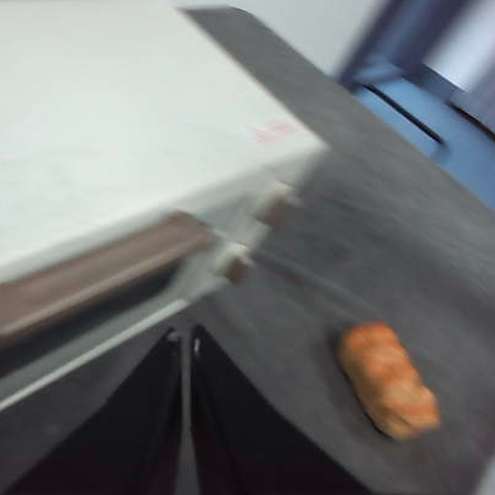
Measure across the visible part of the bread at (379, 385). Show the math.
Actual size ≈ 6.0 cm
Opposite edges: (357, 399), (413, 364)
Apparent size = √((413 − 357)² + (399 − 364)²) = 66 px
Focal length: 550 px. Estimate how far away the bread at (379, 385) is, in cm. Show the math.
Depth = focal length × actual size ÷ apparent size = 550 × 6.0 ÷ 66 = 50.0 cm
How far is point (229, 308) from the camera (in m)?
0.552
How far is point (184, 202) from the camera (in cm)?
32.5
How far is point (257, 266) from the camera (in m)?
0.609
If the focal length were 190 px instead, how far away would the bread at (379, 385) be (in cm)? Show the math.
Depth = focal length × actual size ÷ apparent size = 190 × 6.0 ÷ 66 = 17.3 cm
